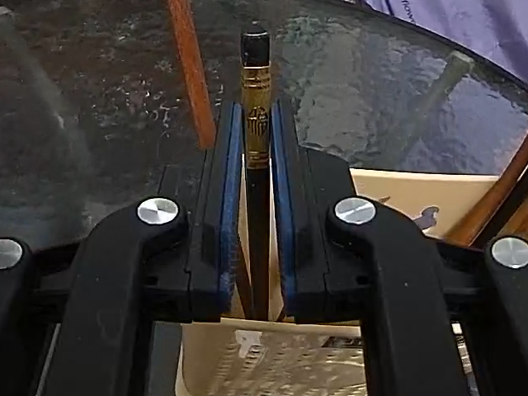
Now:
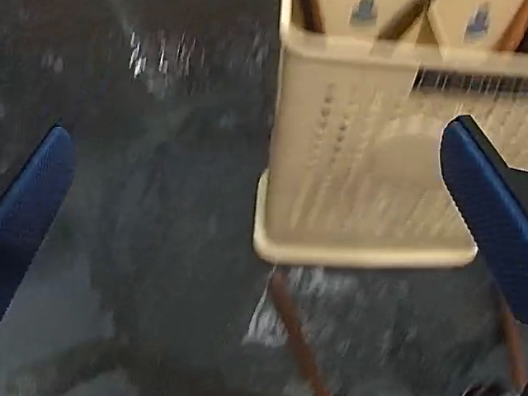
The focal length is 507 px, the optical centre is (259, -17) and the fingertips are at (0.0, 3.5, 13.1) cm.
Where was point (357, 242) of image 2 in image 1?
out of view
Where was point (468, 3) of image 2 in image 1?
[413, 200]
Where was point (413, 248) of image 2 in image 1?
out of view
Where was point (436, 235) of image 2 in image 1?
out of view
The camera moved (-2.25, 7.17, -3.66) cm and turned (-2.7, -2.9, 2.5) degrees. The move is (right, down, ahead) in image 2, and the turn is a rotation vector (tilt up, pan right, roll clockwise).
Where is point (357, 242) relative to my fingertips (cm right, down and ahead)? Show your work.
Match in image 1: out of view, so can't triangulate
Estimated depth: about 24.0 cm
Right of the camera: about 5.2 cm
Down from the camera: about 13.7 cm
Offset = (right, down, depth) - fingertips = (5.2, 13.7, 24.0) - (0.0, 3.5, 13.1) = (5.2, 10.2, 10.9) cm
Between the fingers? no
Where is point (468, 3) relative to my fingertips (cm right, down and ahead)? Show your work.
Match in image 1: (413, 200)
Lens distortion: too large to triangulate
Estimated depth: about 23.2 cm
Right of the camera: about 10.2 cm
Down from the camera: about 1.0 cm
Offset = (right, down, depth) - fingertips = (10.2, 1.0, 23.2) - (0.0, 3.5, 13.1) = (10.2, -2.5, 10.1) cm
Between the fingers? no
